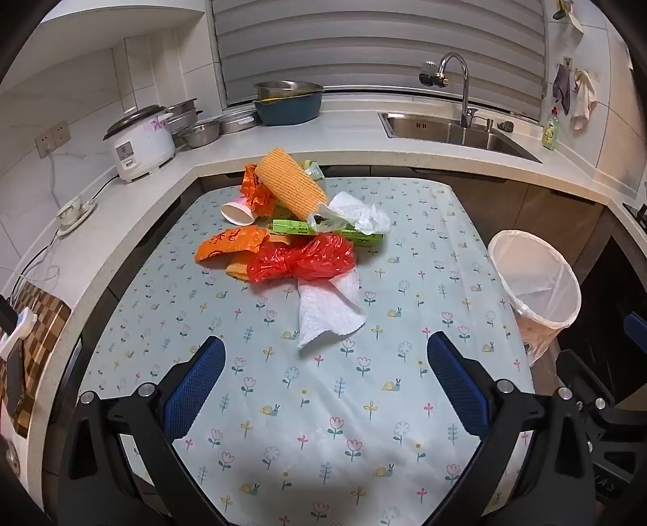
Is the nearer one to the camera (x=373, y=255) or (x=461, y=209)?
(x=373, y=255)

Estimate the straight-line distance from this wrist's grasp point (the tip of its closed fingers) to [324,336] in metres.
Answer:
0.174

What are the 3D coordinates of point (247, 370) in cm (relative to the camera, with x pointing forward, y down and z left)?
(26.9, 12.9, 9.2)

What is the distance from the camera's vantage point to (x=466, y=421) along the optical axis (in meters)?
0.066

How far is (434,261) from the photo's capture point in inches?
14.40

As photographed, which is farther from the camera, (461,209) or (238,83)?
(238,83)

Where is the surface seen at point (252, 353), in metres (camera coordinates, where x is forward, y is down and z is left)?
(0.285, 0.113, 0.089)

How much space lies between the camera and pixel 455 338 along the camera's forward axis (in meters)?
0.270

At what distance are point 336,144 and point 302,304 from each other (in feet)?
1.566

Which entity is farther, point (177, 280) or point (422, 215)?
point (422, 215)

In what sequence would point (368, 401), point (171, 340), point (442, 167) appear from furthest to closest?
point (442, 167) → point (171, 340) → point (368, 401)

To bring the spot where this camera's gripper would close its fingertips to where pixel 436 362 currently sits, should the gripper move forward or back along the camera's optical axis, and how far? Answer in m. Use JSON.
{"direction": "back", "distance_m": 0.032}

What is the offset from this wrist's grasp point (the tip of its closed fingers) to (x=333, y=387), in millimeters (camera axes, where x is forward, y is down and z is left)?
(117, 102, -10)

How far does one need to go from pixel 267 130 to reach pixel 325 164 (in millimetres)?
386

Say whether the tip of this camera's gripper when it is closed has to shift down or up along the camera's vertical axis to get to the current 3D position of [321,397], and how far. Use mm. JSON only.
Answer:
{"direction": "down", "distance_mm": 110}

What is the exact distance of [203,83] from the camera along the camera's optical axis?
0.886 meters

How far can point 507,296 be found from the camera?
301 millimetres

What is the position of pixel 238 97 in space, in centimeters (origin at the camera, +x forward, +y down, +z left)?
(99.5, -82.4, 42.8)

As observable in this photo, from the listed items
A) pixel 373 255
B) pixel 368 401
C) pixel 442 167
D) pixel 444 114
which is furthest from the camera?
pixel 444 114

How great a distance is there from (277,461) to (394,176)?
2.085ft

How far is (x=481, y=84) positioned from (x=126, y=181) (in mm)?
1602

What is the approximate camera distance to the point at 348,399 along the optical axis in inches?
9.30

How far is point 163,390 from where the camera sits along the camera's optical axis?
2.56 inches

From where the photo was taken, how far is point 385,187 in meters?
0.546

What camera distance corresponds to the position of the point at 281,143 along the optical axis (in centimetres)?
65.0

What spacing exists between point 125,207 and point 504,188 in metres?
1.069

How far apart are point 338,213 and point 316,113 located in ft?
2.428
